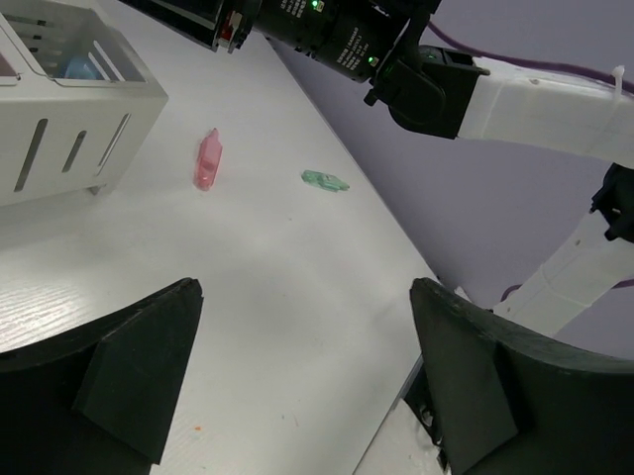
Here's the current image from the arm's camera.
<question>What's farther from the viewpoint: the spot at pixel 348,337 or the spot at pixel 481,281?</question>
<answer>The spot at pixel 481,281.</answer>
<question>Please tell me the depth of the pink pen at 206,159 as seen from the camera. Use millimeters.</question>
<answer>481 millimeters.</answer>
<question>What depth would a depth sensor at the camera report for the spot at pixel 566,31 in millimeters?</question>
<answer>629 millimeters.</answer>
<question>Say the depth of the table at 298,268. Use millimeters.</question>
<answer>510 millimeters.</answer>
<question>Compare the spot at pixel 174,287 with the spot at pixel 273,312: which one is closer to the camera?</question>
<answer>The spot at pixel 174,287.</answer>
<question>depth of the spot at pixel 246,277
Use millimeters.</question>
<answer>441 millimeters.</answer>
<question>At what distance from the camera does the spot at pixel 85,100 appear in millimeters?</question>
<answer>252 millimeters.</answer>
